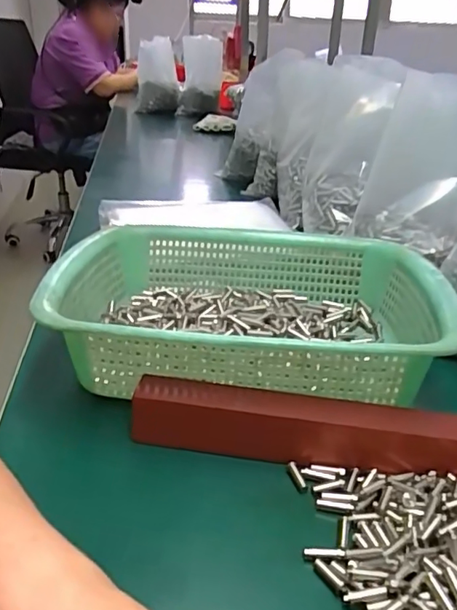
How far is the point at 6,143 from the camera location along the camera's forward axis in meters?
2.388

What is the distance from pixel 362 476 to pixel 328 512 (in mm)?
34

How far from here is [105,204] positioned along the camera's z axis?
2.332 feet

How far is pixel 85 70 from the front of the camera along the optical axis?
7.392 ft

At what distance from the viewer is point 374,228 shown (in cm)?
54.2

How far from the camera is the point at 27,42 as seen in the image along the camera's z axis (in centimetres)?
234.1

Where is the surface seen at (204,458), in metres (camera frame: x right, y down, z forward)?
(-0.015, 0.100, 0.346)

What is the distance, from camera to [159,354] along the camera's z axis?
1.143 feet

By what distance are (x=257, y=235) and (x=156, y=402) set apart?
241mm

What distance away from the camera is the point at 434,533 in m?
0.276

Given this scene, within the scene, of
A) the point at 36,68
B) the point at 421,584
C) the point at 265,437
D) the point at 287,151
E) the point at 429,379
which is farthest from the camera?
the point at 36,68

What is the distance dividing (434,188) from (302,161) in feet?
0.949

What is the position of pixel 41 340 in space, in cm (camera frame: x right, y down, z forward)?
(-13.4, 2.5, 38.5)

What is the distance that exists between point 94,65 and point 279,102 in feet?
5.591

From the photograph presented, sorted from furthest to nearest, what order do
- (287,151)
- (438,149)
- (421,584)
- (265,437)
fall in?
(287,151) → (438,149) → (265,437) → (421,584)

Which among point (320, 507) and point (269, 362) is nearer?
point (320, 507)

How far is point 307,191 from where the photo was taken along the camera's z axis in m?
0.694

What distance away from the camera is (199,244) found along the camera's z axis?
0.523 m

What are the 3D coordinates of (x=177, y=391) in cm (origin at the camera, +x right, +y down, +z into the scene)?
(-3.3, 5.6, 34.4)

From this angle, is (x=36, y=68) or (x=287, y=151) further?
(x=36, y=68)

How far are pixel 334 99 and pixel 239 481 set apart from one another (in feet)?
1.872

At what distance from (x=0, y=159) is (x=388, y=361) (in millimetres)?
2490
